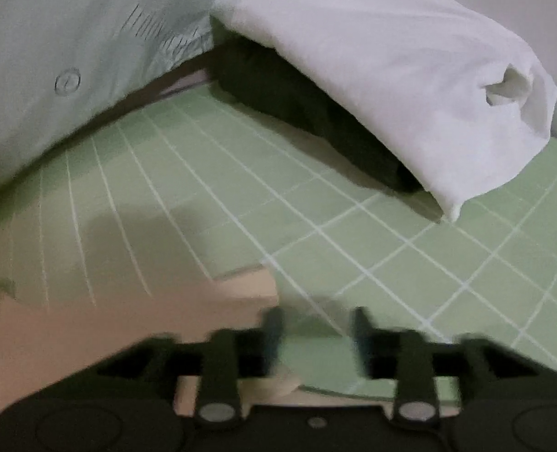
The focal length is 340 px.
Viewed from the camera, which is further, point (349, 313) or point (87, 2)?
point (87, 2)

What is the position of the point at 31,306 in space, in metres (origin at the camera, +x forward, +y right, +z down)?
(0.196, -0.183, 0.059)

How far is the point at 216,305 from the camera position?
6.60 inches

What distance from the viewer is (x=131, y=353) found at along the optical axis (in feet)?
0.26

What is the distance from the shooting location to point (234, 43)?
370 mm

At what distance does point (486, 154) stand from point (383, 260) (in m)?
0.12

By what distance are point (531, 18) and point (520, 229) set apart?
11.61 inches

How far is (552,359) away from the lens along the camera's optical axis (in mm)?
126

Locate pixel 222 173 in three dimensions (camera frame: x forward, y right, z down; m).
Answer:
(0.278, -0.047, -0.044)

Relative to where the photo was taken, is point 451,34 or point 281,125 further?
point 281,125

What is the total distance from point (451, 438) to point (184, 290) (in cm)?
16.9

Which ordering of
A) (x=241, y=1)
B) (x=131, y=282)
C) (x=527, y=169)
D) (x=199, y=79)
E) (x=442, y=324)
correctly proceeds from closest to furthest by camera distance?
(x=442, y=324)
(x=131, y=282)
(x=527, y=169)
(x=241, y=1)
(x=199, y=79)

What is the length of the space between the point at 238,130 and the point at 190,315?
0.707ft

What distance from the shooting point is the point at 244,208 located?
243 mm

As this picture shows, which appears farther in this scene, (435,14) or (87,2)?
(435,14)

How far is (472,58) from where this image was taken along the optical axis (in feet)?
0.68

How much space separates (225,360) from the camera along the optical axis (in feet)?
0.25

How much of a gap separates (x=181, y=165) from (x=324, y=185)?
132 mm

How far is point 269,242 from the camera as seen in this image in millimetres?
216

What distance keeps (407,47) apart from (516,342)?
225 mm

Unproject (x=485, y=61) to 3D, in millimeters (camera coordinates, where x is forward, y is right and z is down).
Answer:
(206, 158, -129)

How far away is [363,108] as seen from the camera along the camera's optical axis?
0.738 feet

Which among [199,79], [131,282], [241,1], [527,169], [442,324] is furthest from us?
[199,79]
